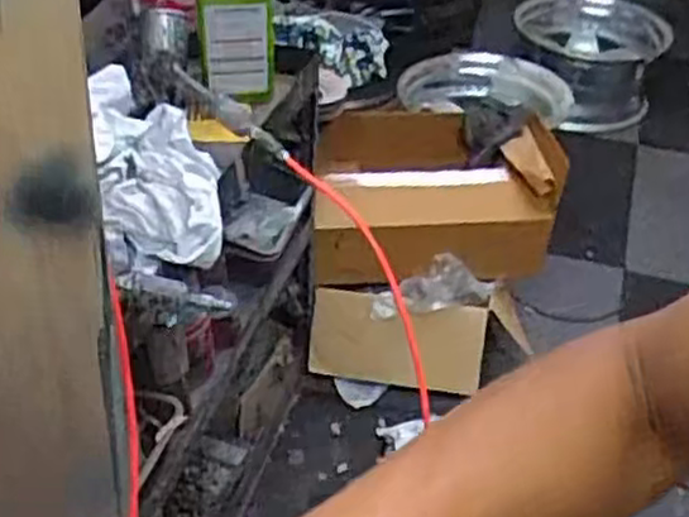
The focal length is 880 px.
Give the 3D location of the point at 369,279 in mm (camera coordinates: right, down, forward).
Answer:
(41, 43, 1673)

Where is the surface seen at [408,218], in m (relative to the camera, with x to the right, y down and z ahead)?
(0.107, -0.069, 1.595)

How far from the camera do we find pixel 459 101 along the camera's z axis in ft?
7.652

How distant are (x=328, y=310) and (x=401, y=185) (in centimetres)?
27.0

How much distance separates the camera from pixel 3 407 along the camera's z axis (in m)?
0.913

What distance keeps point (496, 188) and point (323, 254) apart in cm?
34.4

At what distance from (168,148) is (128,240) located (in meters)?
0.126

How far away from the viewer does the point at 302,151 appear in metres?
1.472

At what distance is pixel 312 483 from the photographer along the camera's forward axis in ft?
5.134

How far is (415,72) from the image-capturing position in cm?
221.6

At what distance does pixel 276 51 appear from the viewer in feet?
4.272

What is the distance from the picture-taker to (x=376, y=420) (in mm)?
1661

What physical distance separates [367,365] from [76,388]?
891 mm

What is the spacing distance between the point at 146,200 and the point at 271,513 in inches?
28.64

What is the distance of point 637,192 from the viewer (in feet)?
7.717

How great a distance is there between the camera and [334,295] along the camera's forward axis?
1648mm

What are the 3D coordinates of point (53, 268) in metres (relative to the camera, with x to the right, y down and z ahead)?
(-0.260, 0.009, 0.755)
